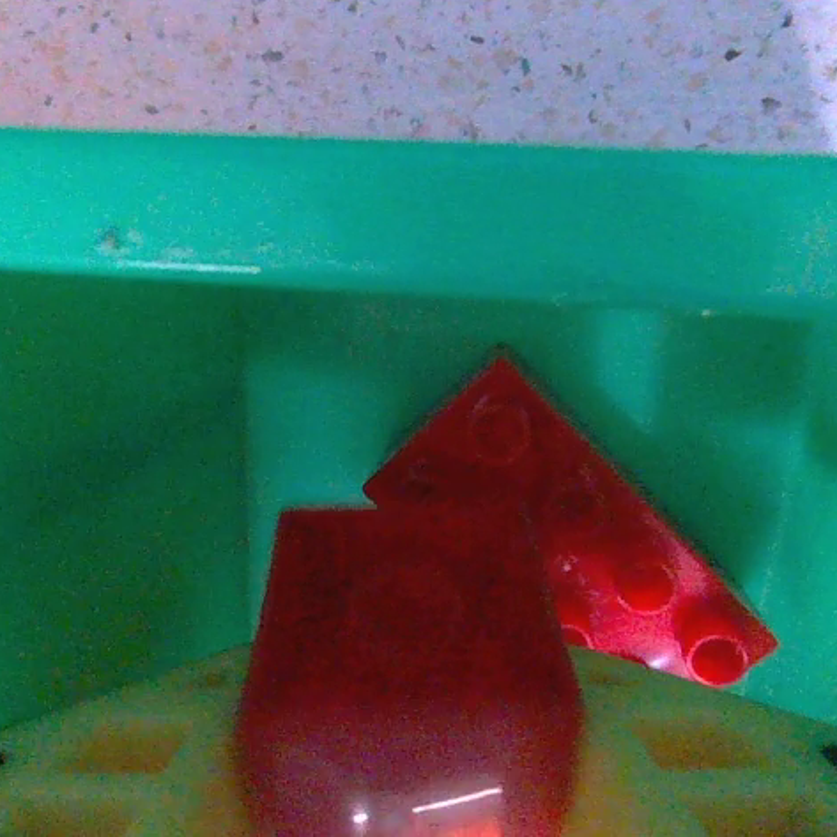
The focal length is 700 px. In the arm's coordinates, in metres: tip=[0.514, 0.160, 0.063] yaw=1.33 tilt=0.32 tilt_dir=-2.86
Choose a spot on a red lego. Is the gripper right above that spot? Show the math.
Red lego: pixel (409, 660)
Going straight down, the gripper lands at: (403, 676)
Offset right in the image ≈ 0.004 m
Offset up in the image ≈ 0.014 m
Image right, in the arm's axes = (cos(yaw), sin(yaw)) = (cos(1.33), sin(1.33)) = (0.238, 0.971)
Image up, in the arm's axes = (-sin(yaw), cos(yaw)) = (-0.971, 0.238)
Move = offset right · image right + offset up · image up = 0.004 · (0.238, 0.971) + 0.014 · (-0.971, 0.238) = (-0.013, 0.007) m
Target = tip + move = (0.514, 0.160) + (-0.013, 0.007) = (0.501, 0.167) m
Length of the move = √((-0.013)² + 0.007²) = 0.015 m
Lined up (within 0.02 m)? 0.015 < 0.02, so yes
